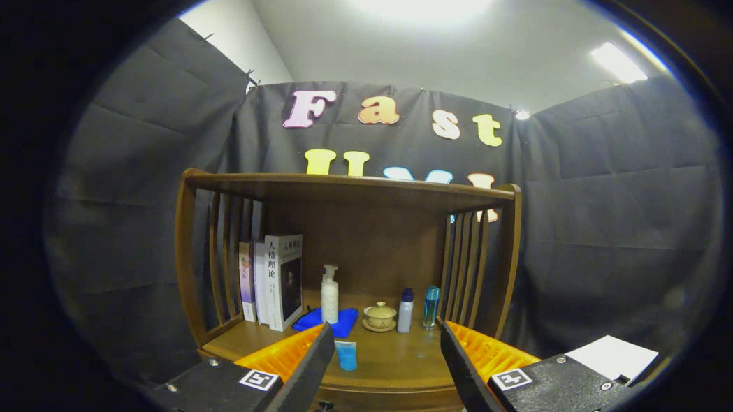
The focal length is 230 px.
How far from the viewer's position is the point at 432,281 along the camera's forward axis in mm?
595

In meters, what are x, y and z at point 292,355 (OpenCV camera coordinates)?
(-0.042, 0.088, 0.092)

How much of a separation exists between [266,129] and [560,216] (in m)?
1.58

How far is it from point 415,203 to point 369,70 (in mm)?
2350

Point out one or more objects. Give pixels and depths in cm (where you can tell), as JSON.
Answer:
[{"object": "top shelf", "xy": [353, 186], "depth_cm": 31.4}, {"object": "light blue tube", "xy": [346, 355], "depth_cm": 31.2}, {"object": "drawer", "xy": [394, 401]}, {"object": "white sheet", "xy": [614, 356]}, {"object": "small lidded pot", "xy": [380, 315], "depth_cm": 47.3}, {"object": "blue bottle", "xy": [430, 307], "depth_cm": 50.0}]

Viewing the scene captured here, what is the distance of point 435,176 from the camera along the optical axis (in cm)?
114.3

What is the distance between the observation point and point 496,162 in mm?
1169

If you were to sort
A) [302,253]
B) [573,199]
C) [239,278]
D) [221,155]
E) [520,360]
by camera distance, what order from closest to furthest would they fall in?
1. [520,360]
2. [239,278]
3. [302,253]
4. [573,199]
5. [221,155]

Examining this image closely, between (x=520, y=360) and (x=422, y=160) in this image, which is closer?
(x=520, y=360)

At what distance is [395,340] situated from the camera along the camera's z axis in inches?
17.06

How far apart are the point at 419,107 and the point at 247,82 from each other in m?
1.13

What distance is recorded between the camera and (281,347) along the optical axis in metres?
0.10

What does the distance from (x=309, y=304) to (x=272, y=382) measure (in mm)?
600

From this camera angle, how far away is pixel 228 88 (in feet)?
3.23

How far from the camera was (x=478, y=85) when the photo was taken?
1.82m

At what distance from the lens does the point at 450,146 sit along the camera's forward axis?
118.7 centimetres

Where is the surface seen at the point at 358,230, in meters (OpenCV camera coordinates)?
(-0.021, 0.074, 0.618)

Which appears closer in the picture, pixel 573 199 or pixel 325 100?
pixel 573 199
